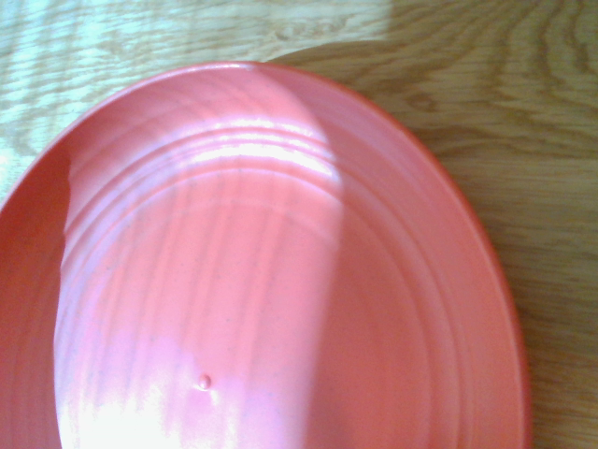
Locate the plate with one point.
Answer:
[280,281]

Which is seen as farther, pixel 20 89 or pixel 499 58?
pixel 20 89

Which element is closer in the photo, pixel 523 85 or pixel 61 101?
pixel 523 85

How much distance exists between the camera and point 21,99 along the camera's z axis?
299 millimetres

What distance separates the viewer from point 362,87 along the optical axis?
219 mm

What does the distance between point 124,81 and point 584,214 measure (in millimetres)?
205

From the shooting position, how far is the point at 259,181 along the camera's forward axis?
0.222 m

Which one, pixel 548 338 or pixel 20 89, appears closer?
pixel 548 338

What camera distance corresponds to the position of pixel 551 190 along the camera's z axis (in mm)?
184

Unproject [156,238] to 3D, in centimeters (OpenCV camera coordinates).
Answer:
(-6.0, 0.8, 23.9)

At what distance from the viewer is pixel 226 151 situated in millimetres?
227

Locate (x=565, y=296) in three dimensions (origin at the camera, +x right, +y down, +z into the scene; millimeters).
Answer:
(82, 24, 177)

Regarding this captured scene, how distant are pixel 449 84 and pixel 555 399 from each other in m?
0.110

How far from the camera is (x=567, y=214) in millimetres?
181

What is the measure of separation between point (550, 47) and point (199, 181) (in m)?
0.139

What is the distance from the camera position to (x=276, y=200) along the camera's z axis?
218 millimetres

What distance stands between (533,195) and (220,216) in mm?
116

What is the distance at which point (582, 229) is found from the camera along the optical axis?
0.178 meters
